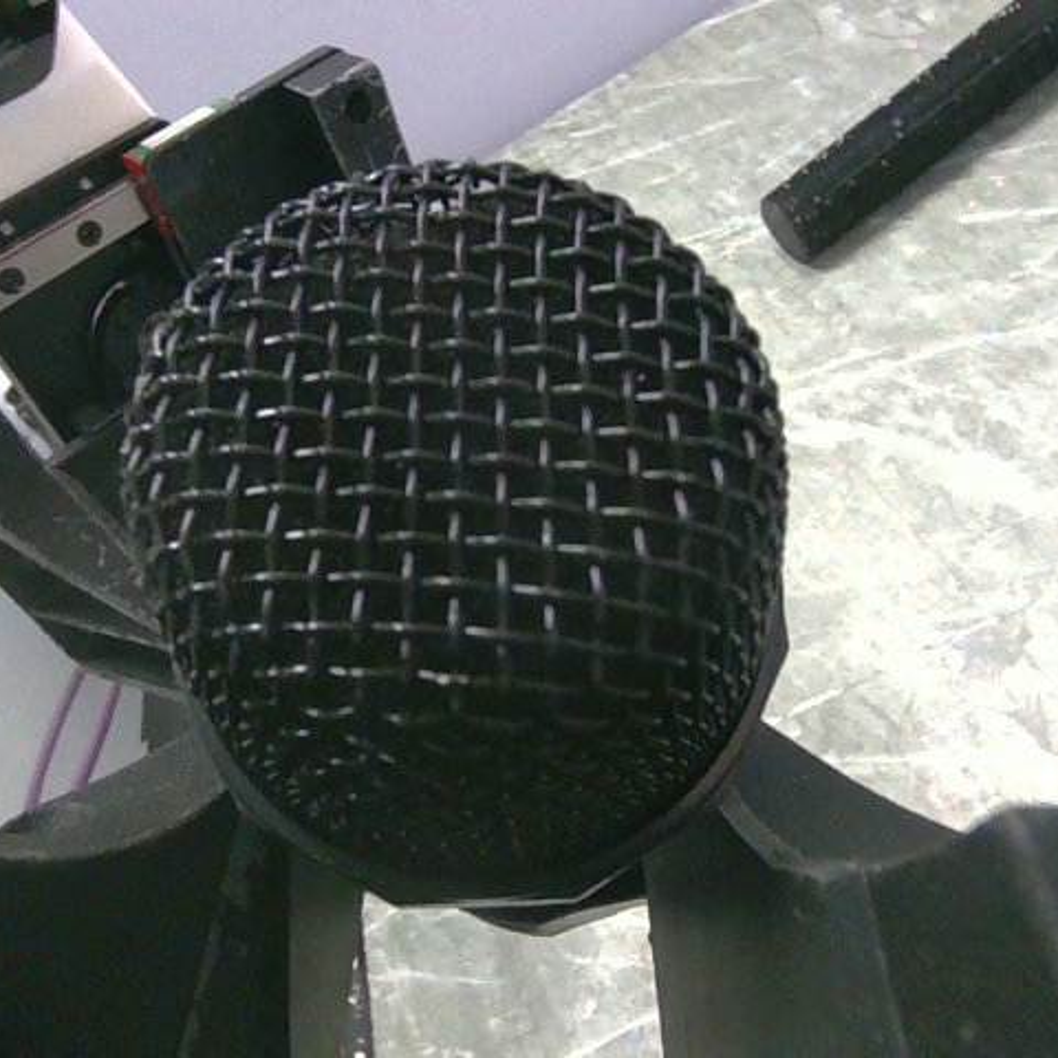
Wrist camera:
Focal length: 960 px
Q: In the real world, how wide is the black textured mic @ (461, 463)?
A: 48 millimeters
